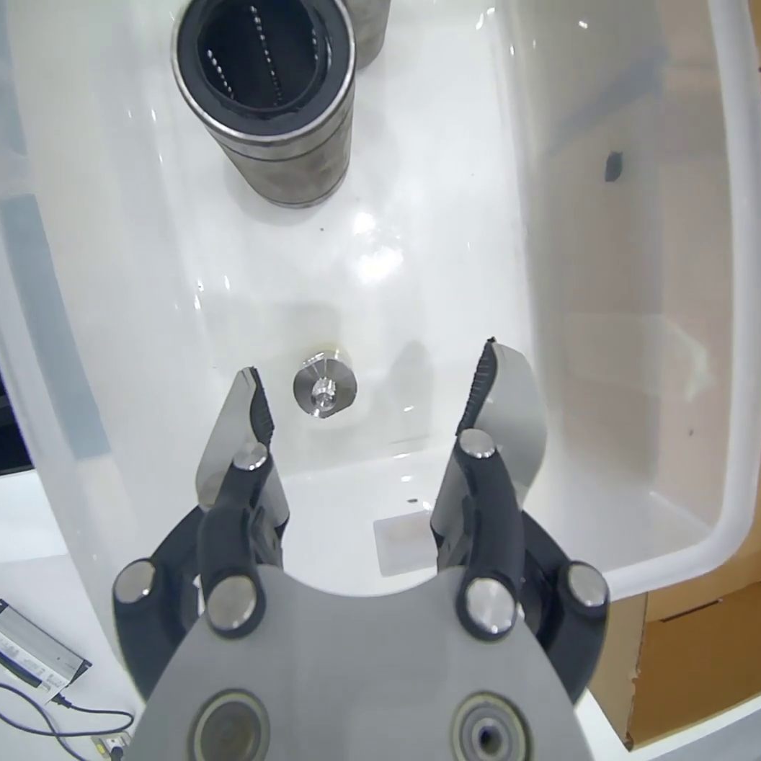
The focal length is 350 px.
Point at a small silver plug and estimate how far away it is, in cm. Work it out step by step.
Location: (323, 388)
Endpoints: (296, 399), (352, 370)
Span in pixels = sqrt((352 - 296)^2 + (399 - 370)^2) = 63 px
True span ≈ 2.5 cm
Depth = focal length * true span / span in pixels = 350 * 2.5 / 63 = 13.9 cm
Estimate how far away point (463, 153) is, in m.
0.16
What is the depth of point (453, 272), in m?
0.17
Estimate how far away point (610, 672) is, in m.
0.17
